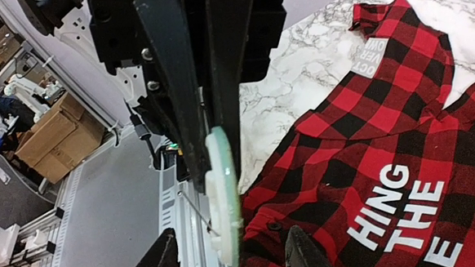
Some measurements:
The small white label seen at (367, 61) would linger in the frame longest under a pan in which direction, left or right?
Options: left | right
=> right
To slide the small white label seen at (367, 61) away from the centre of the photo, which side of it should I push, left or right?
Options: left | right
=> left
